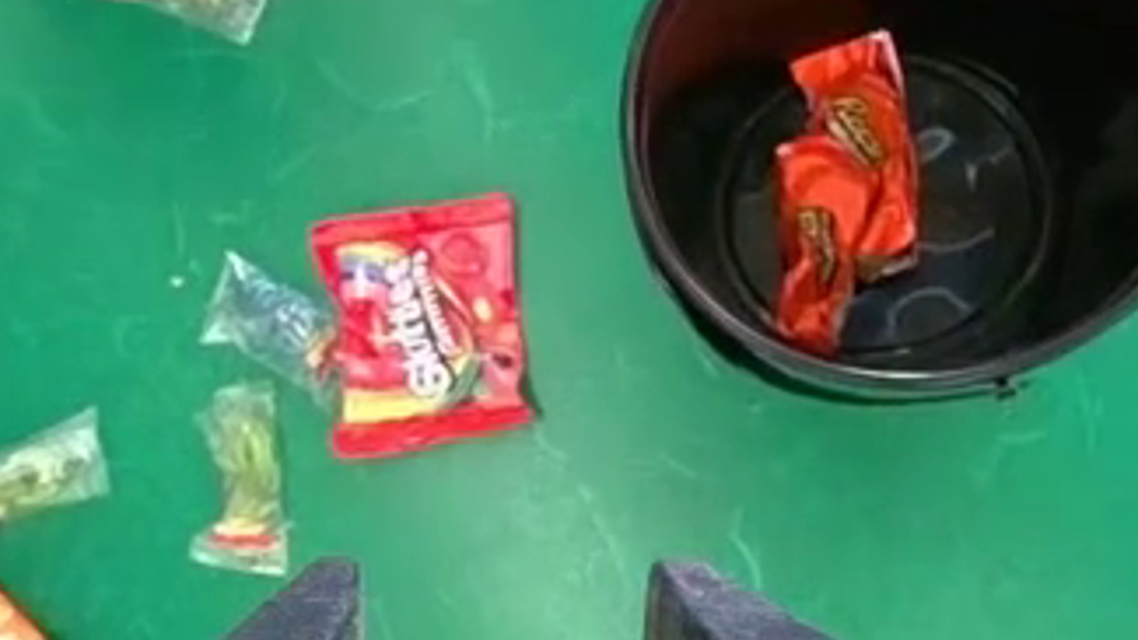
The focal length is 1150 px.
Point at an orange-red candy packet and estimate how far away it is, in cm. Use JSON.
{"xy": [845, 162], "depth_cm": 37.1}
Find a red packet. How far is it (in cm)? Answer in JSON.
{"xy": [418, 264], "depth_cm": 43.7}
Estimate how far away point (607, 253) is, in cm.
42.7
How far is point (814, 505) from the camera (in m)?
0.399
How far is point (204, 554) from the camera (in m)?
0.466
